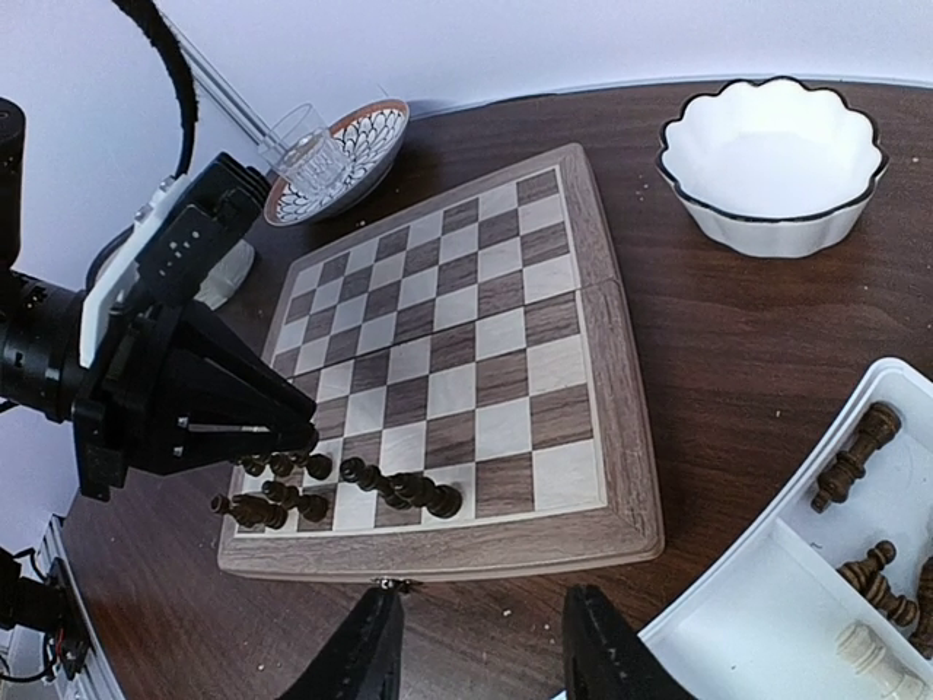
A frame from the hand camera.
the white scalloped bowl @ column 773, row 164 horizontal offset from tool tip	0.194 m to the right.
the board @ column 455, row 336 depth from viewpoint	0.295 m.
hand lateral shift for the board	0.013 m to the left.
Cam view up-or-down from the gripper axis for the white scalloped bowl	Up.
